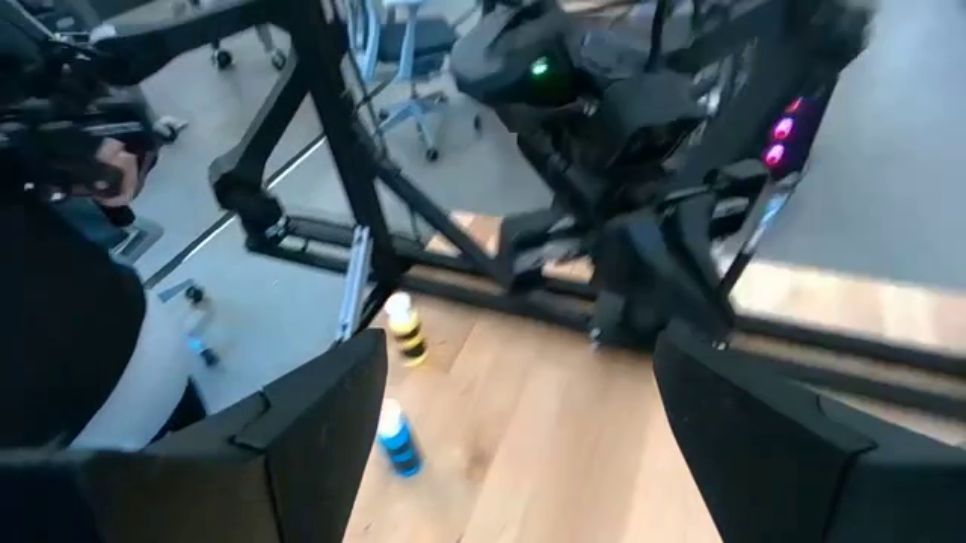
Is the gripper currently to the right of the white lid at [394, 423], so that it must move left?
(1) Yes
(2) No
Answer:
1
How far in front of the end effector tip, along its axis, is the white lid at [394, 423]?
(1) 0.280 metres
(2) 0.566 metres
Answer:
1
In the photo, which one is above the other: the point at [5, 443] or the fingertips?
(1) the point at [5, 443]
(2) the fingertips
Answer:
2
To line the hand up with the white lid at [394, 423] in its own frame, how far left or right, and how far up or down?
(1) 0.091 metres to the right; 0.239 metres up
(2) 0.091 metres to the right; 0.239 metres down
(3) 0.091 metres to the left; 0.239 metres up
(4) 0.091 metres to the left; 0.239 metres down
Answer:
4
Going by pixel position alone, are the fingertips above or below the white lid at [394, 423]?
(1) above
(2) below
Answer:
1
